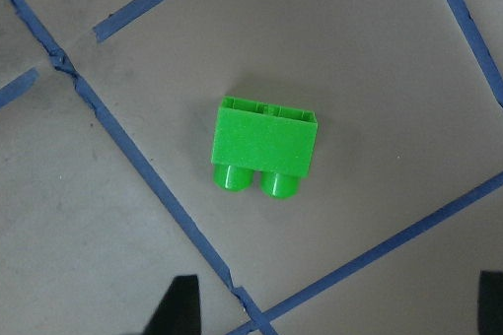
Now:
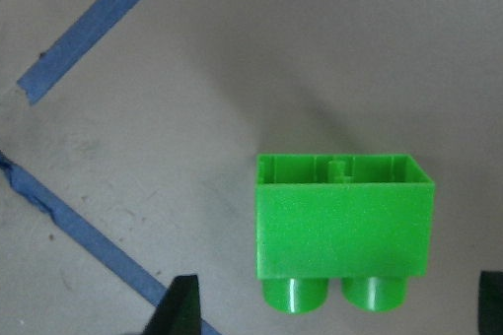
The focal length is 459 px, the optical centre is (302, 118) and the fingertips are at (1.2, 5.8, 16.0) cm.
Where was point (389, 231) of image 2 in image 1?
[290, 146]
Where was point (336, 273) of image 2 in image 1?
[256, 167]
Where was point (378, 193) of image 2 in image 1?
[287, 124]
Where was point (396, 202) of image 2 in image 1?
[296, 130]
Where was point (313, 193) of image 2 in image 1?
[251, 117]
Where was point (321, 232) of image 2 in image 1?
[251, 140]
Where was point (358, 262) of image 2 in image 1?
[270, 162]
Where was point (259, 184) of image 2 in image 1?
[221, 108]
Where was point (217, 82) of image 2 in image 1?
[208, 50]
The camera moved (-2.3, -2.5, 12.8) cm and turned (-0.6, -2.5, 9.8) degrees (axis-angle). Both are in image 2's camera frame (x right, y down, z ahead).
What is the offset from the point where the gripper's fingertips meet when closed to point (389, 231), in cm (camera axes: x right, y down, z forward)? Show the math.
In image 1: (290, 146)
Lens distortion: small
With the camera's turn undone = (290, 146) rotated by (0.6, 2.5, -9.8) degrees = (314, 141)
Parallax in y = 141 - 231 = -90 px
Pixels from centre = 141 - 118 = 23 px
Depth = (focal length * move down - pixels from centre * move ahead) / parallax = (459 * (-2.5) - 23 * 12.8) / (-90) = (-1147.5 - 294.4) / (-90) = -1441.9 / (-90) = 16.0 cm
Right of the camera = (x - centre x) * depth / focal length = (389 - 302) * 16.0 / 459 = 3.0 cm
Down from the camera = (y - centre y) * depth / focal length = (231 - 118) * 16.0 / 459 = 3.9 cm
From the fingertips = (right, down, depth) - fingertips = (3.0, 3.9, 16.0) - (1.2, 5.8, 16.0) = (1.8, -1.9, 0.0) cm
Would the fingertips close on that exact spot? maybe
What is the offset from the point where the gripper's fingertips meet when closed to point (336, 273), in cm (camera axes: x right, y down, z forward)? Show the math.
In image 1: (256, 167)
Lens distortion: small
With the camera's turn undone = (256, 167) rotated by (0.6, 2.5, -9.8) degrees = (285, 167)
Parallax in y = 167 - 273 = -106 px
Pixels from centre = 167 - 118 = 49 px
Depth = (focal length * move down - pixels from centre * move ahead) / parallax = (459 * (-2.5) - 49 * 12.8) / (-106) = (-1147.5 - 627.2) / (-106) = -1774.7 / (-106) = 16.7 cm
Right of the camera = (x - centre x) * depth / focal length = (336 - 302) * 16.7 / 459 = 1.2 cm
Down from the camera = (y - centre y) * depth / focal length = (273 - 118) * 16.7 / 459 = 5.6 cm
From the fingertips = (right, down, depth) - fingertips = (1.2, 5.6, 16.7) - (1.2, 5.8, 16.0) = (0.0, -0.2, 0.7) cm
Would the fingertips close on that exact spot? maybe
